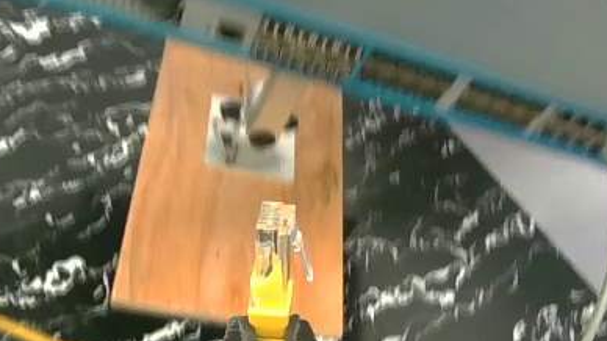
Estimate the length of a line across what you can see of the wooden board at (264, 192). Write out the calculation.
Real size ≈ 22.0 cm
Endpoints: (138, 173), (342, 204)
Size in pixels = sqrt((342 - 138)^2 + (204 - 173)^2) = 206 px
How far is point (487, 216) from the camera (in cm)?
74.3
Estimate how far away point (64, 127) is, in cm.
64.3
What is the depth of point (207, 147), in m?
0.66
